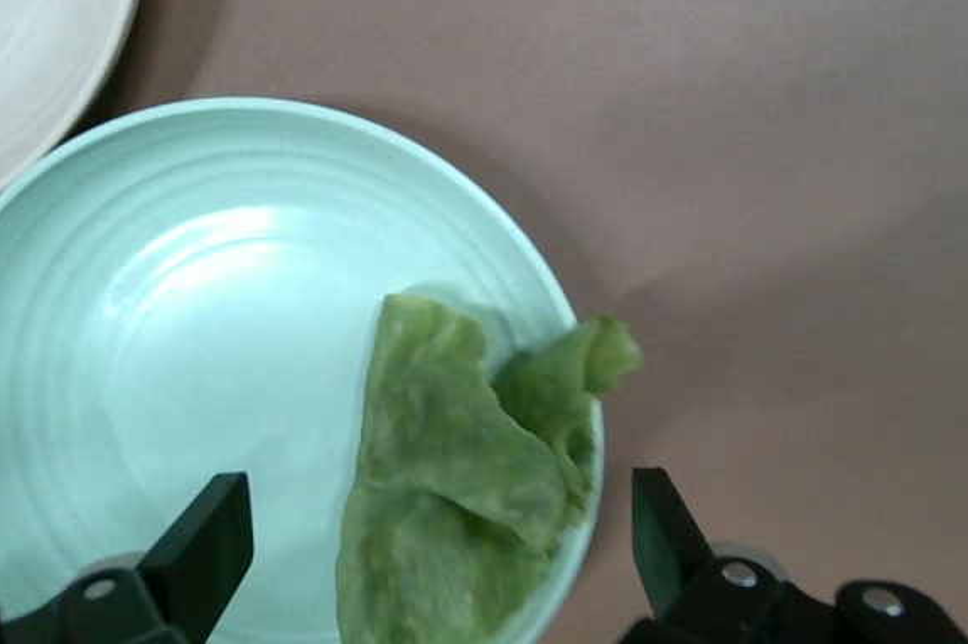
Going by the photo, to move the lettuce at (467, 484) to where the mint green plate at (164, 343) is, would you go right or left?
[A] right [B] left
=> B
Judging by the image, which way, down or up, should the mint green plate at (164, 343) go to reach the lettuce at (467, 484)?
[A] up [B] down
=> B
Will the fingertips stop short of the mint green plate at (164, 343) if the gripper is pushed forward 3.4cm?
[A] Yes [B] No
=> A
